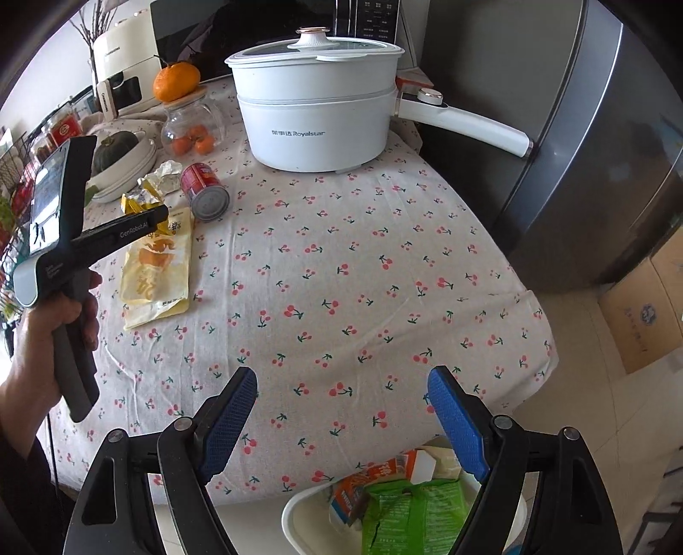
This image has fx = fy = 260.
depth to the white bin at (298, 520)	196 millimeters
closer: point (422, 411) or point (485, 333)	Point (422, 411)
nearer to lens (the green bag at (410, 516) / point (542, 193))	The green bag at (410, 516)
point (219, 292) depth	244 millimeters
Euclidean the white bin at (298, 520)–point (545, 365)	307 millimeters
